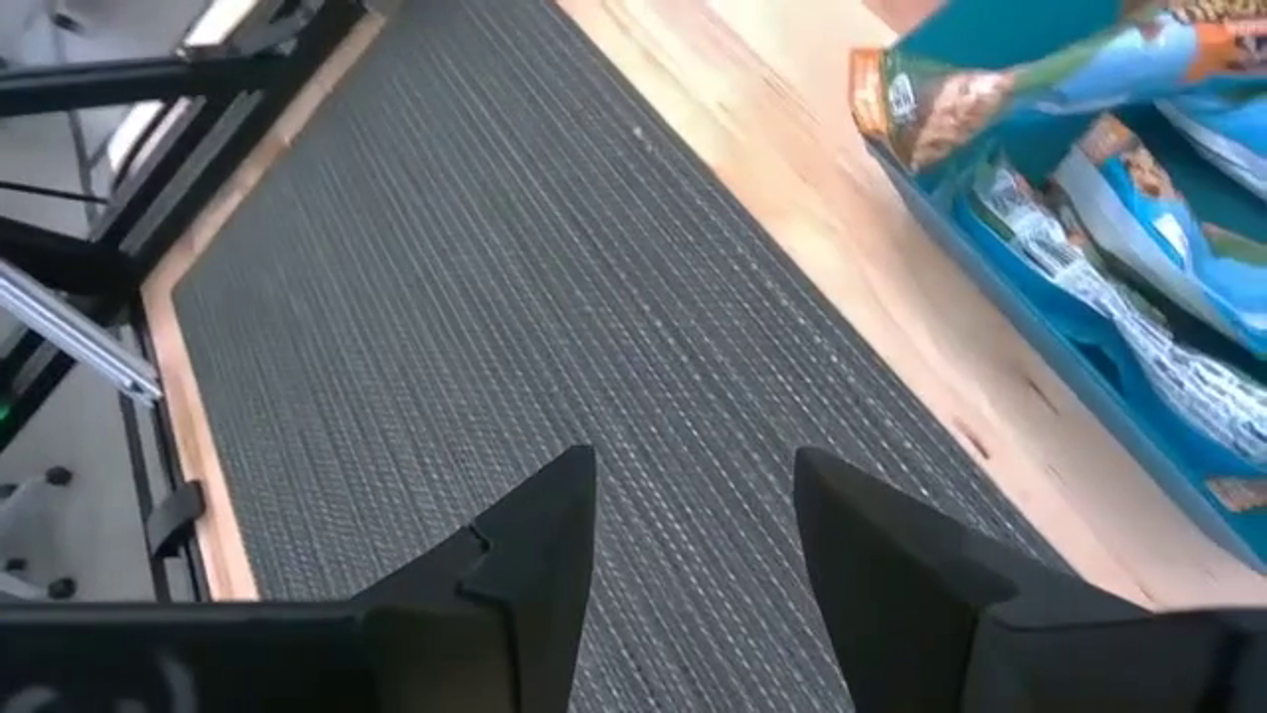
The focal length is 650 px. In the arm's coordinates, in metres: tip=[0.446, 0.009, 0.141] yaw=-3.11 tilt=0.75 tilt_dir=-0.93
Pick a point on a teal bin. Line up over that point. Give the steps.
Teal bin: at (986, 32)
Spot straight below the gripper: (856, 492)
Error right in the picture ~ 0.059 m
Error up in the picture ~ 0.137 m
Picture right, in the arm's axes = (cos(yaw), sin(yaw)) = (cos(-3.11), sin(-3.11)) = (-1.000, -0.032)
Picture up, in the arm's axes = (-sin(yaw), cos(yaw)) = (0.032, -1.000)
Move = error right * picture right + error up * picture up = 0.059 * (-1.000, -0.032) + 0.137 * (0.032, -1.000) = (-0.055, -0.139) m
Target = tip + move = (0.446, 0.009) + (-0.055, -0.139) = (0.391, -0.130) m
Length of the move = sqrt((-0.055)**2 + (-0.139)**2) = 0.149 m
Lined up to begin with (within 0.02 m)? 0.149 >= 0.02, so no
